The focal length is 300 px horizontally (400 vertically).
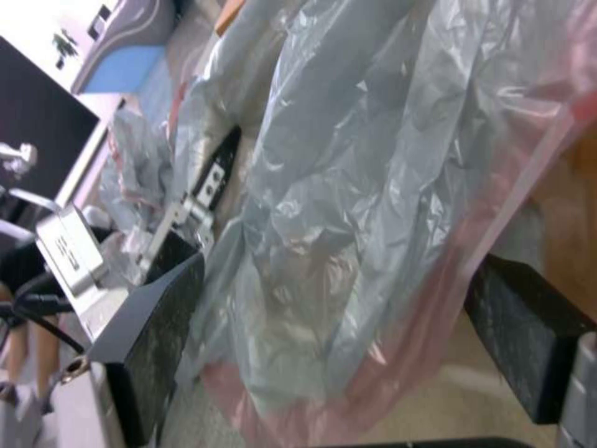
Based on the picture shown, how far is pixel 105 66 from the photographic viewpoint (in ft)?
13.699

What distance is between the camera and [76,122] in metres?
3.994

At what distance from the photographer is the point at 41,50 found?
3.610 meters

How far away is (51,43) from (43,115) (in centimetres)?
67.3

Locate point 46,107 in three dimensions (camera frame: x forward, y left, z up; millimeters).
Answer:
(3659, 3079, 1069)

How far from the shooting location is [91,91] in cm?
422.5

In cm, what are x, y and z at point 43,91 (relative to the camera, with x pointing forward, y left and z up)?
(362.0, 308.3, 120.3)

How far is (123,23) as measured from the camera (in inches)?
159.58

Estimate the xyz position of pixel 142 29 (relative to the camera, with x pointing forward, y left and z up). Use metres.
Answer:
(4.250, 2.219, 2.062)

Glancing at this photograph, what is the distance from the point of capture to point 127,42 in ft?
13.804

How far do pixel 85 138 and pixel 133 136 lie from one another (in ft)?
13.063

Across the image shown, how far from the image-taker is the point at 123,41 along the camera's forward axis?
164.14 inches

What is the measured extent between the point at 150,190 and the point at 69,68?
4.064 metres

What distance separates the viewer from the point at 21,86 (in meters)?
3.434

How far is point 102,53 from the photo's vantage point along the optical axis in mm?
4056
